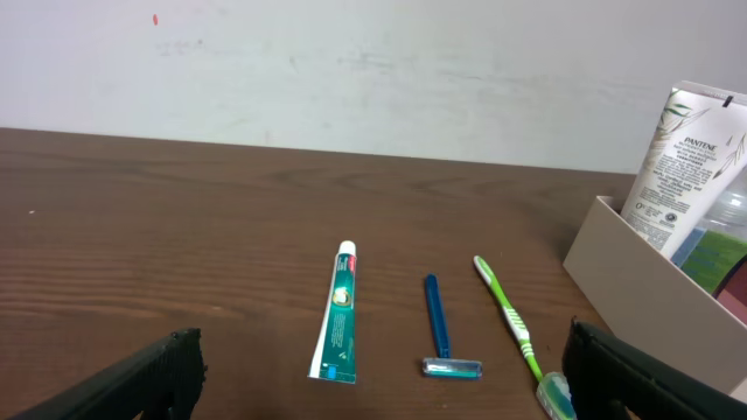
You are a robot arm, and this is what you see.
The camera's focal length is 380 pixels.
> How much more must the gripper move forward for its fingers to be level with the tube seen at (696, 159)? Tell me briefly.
Around 21.5 cm to go.
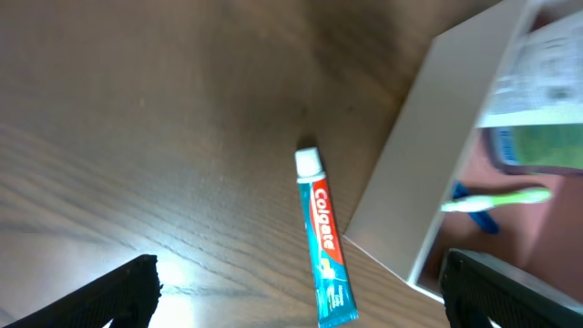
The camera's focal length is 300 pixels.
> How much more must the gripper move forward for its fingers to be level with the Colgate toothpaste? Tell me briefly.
Around 8.6 cm to go.
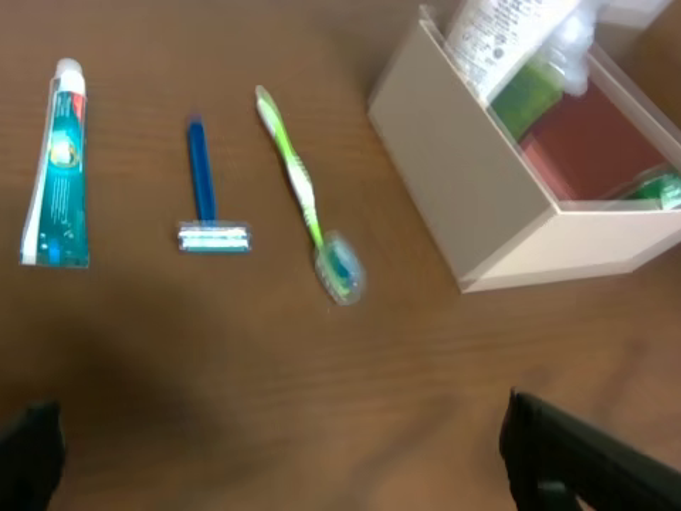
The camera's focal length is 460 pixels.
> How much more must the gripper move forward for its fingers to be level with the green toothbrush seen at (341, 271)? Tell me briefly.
Around 17.5 cm to go.
